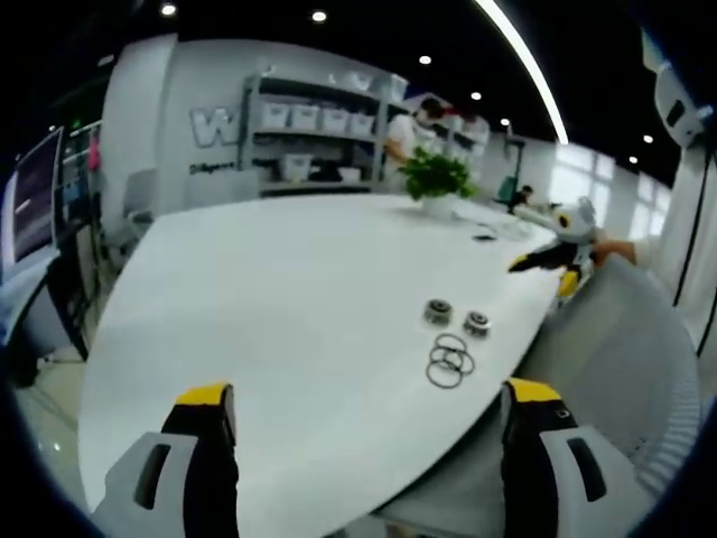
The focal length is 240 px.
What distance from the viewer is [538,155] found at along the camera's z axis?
3.65 metres

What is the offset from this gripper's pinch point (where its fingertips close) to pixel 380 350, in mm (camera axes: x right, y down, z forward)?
(16, 32, 159)

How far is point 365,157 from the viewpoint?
9.937 feet

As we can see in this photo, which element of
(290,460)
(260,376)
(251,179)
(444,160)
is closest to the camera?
(290,460)

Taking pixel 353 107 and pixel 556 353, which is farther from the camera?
pixel 353 107

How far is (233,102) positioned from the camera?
1793 mm

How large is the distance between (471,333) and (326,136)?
2418mm

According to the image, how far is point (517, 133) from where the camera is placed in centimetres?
389.6

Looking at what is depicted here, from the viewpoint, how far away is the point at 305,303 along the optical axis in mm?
346

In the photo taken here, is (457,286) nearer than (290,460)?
No

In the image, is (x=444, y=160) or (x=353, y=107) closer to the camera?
(x=444, y=160)

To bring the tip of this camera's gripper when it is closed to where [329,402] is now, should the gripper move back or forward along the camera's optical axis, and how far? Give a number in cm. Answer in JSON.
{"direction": "forward", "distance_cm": 8.6}

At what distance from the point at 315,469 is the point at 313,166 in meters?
2.76

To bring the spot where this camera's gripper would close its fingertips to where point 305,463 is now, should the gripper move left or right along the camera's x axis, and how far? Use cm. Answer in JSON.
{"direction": "left", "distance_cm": 5.1}

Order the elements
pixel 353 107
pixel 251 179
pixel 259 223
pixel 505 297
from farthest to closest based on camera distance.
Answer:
pixel 353 107 → pixel 251 179 → pixel 259 223 → pixel 505 297

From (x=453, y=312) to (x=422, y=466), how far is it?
0.23 m

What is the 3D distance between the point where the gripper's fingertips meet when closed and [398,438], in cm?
10.6

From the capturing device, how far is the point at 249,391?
195 mm

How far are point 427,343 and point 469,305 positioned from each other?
0.14 metres

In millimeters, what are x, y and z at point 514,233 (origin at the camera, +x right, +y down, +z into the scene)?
(754, -205, 1011)

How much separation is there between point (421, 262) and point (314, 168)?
2362mm

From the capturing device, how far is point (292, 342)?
26.8 cm

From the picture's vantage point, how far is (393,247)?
0.60 meters

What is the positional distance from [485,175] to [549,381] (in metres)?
5.50

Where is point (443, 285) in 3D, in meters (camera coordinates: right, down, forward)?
(0.152, 0.021, 0.443)

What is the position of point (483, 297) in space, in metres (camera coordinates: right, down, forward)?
(0.228, 0.044, 0.414)

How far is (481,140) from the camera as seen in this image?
377.8 cm
